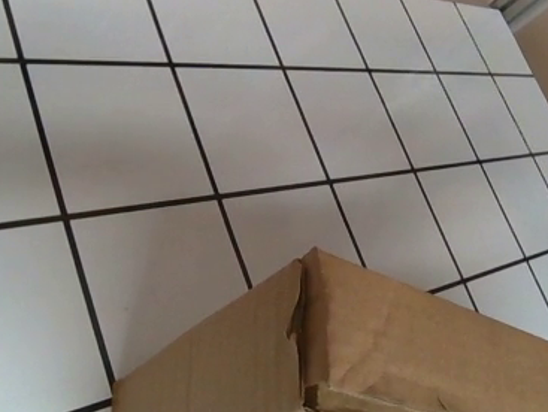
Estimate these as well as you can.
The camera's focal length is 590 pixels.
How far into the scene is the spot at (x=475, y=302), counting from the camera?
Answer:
The range from the camera to the spot at (x=475, y=302) is 48 centimeters.
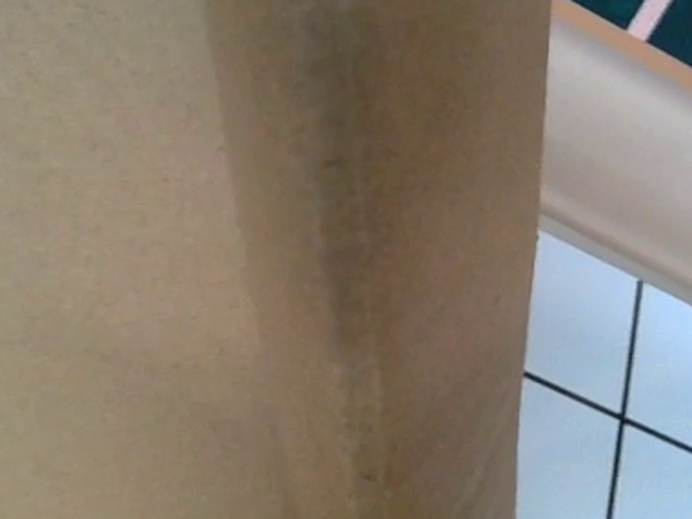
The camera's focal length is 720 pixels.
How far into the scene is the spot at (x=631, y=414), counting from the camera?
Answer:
The range from the camera to the spot at (x=631, y=414) is 38 centimeters.
